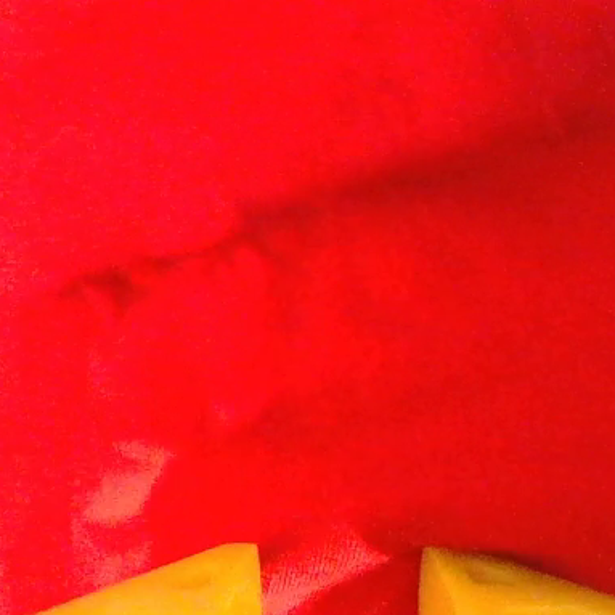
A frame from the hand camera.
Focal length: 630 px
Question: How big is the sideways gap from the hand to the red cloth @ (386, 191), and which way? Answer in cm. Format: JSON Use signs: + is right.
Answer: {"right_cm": 0.6}

